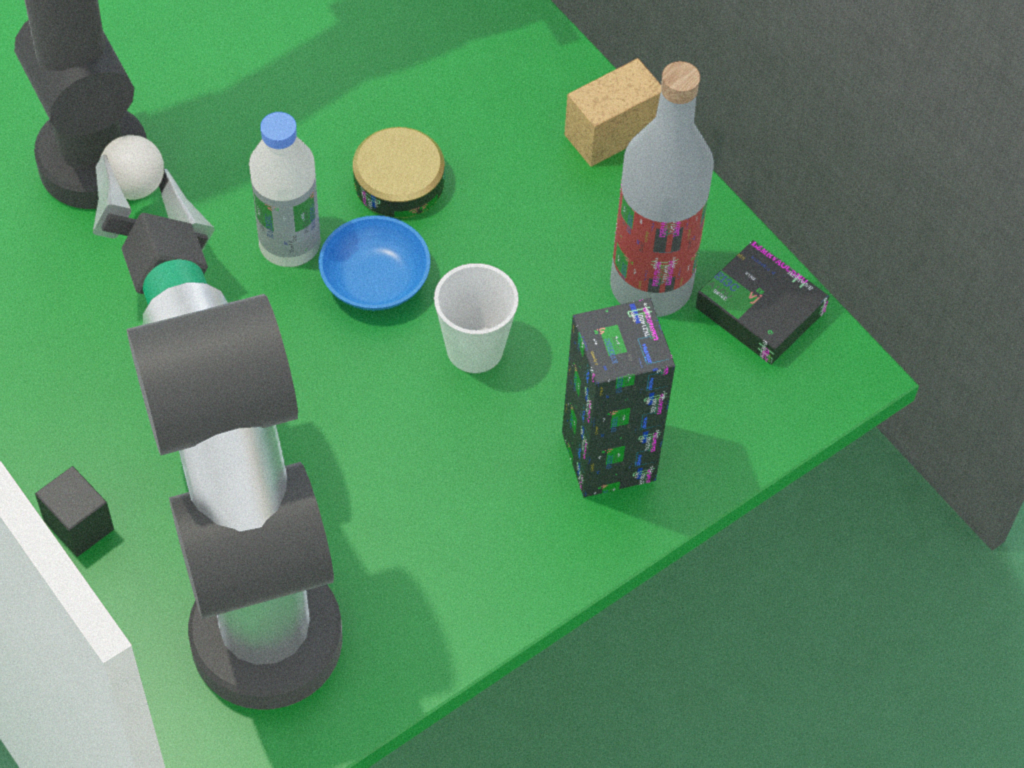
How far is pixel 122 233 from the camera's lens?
196.8 centimetres

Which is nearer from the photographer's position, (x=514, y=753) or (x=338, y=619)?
(x=338, y=619)

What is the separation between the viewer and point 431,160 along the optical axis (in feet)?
6.980

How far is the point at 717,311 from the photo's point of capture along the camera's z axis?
206.8 cm

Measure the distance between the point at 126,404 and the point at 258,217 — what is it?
0.673 ft

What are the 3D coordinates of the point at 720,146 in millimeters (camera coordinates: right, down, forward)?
(245, -279, 2693)

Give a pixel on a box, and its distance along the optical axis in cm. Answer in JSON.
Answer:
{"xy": [611, 111], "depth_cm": 212.6}

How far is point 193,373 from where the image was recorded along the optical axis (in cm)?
163.5

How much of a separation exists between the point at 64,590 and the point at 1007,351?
126.0 centimetres

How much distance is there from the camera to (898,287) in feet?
8.256

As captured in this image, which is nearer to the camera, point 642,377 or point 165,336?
point 165,336

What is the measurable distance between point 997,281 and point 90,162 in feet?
3.016

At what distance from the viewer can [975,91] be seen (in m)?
2.198

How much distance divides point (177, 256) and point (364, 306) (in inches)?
7.68

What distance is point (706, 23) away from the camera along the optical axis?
101.11 inches

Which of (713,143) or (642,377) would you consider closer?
(642,377)

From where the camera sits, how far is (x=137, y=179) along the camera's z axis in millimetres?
2020

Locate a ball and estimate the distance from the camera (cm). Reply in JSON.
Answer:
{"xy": [135, 165], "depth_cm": 201.6}

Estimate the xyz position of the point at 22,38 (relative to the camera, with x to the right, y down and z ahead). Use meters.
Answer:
(-0.431, -0.305, 2.021)
